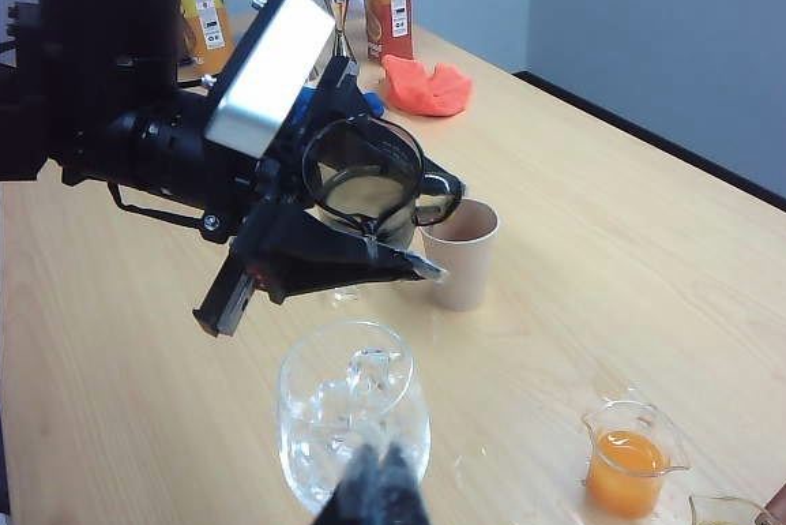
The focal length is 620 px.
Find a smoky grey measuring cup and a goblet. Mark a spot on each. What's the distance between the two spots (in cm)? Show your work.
Smoky grey measuring cup: pixel (367, 161), depth ≈ 30.8 cm
Goblet: pixel (354, 407), depth ≈ 31.4 cm
Difference across the image ≈ 12.4 cm
Depth difference = 31.4 − 30.8 = 0.6 cm
Distance = √(difference across the image² + depth difference²) = √(12.4² + 0.6²) = 12.4 cm
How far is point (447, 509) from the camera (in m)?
0.444
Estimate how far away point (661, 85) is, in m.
2.249
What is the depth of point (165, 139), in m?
0.296
